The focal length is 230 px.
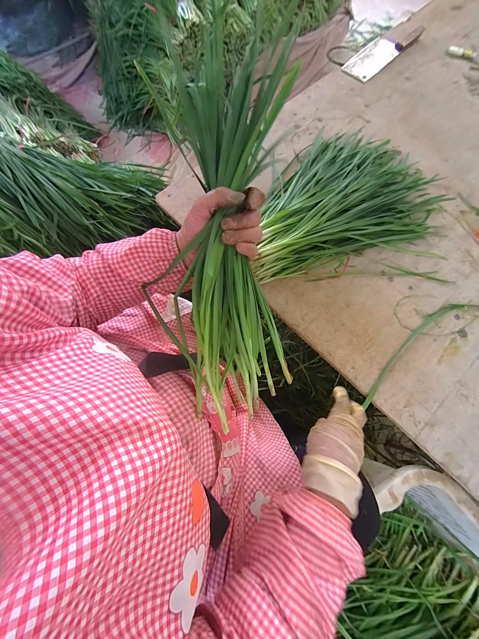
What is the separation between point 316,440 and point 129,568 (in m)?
0.240

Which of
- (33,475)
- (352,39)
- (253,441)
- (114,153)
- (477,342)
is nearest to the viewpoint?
(33,475)

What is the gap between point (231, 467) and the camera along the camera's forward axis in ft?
1.051

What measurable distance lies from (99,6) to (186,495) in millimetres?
1742

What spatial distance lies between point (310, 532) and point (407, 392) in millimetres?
301

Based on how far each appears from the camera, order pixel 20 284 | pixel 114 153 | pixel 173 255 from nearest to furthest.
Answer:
pixel 20 284 < pixel 173 255 < pixel 114 153

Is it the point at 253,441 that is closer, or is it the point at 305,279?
the point at 253,441

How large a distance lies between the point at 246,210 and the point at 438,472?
514 mm

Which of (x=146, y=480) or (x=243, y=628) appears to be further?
(x=243, y=628)

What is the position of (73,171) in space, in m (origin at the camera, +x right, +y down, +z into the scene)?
(-0.447, -0.396, 0.596)

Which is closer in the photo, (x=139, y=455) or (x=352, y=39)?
(x=139, y=455)

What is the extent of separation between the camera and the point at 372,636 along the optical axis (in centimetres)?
41.6

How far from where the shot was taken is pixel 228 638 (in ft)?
0.666

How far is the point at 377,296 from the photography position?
0.485 meters

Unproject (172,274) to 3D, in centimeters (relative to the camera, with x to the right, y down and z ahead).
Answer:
(-8.8, -5.8, 29.6)

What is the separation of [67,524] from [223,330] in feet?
0.681

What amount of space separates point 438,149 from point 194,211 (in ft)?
2.326

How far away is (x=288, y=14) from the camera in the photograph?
3.207 ft

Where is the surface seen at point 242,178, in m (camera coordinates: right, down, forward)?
(0.002, -0.155, 0.256)

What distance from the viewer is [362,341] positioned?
456 millimetres

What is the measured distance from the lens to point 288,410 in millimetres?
648

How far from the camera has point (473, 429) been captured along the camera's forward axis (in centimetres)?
41.4

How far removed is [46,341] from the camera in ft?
0.614
